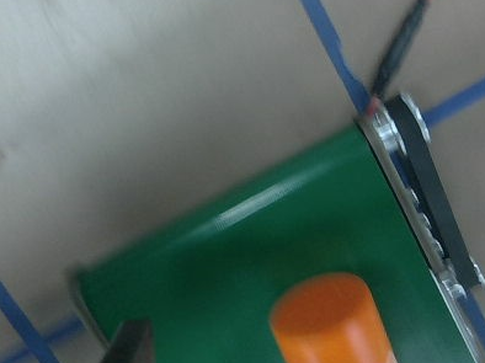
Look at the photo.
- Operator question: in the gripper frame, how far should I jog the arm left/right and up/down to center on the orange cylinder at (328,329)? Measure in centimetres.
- right: 0.8 cm, down: 3.7 cm
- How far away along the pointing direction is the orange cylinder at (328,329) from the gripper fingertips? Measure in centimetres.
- 7.6 cm
